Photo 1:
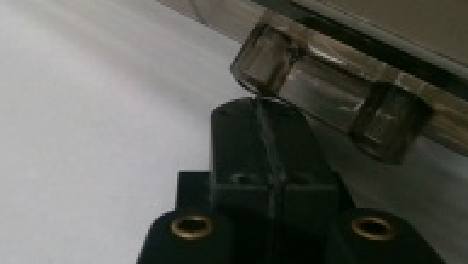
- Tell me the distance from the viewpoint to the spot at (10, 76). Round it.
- 13 centimetres
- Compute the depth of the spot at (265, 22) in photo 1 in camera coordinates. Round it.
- 8 centimetres
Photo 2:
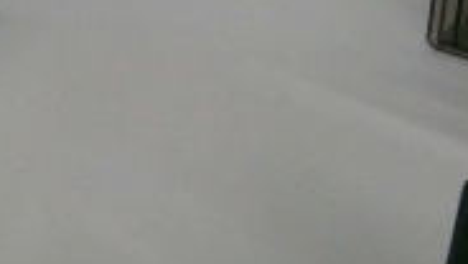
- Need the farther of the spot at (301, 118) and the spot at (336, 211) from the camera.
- the spot at (301, 118)
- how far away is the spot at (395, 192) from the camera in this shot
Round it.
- 19 centimetres
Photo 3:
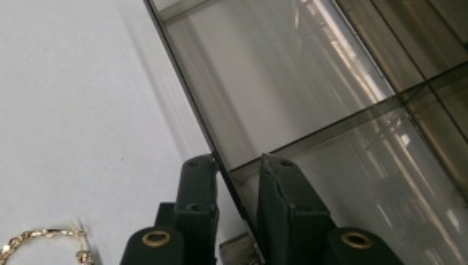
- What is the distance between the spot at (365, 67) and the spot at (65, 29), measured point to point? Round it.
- 12 centimetres
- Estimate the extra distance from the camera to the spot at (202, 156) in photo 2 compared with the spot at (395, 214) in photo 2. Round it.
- 3 centimetres
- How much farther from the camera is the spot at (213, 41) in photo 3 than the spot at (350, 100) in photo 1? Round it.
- 6 centimetres
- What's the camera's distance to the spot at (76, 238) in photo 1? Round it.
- 12 centimetres
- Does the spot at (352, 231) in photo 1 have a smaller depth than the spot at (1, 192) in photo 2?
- yes
